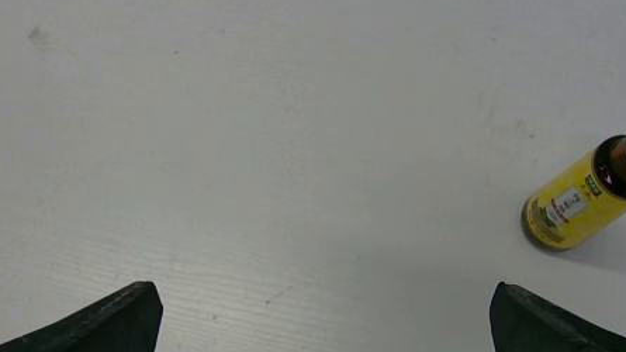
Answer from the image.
Projected onto the approach axis, the distance from the fingertips to the brown-capped yellowish bottle at (x=625, y=169) comes to eleven centimetres.
Compared with the fingertips, the brown-capped yellowish bottle at (x=625, y=169) sits off to the side by fifteen centimetres right.
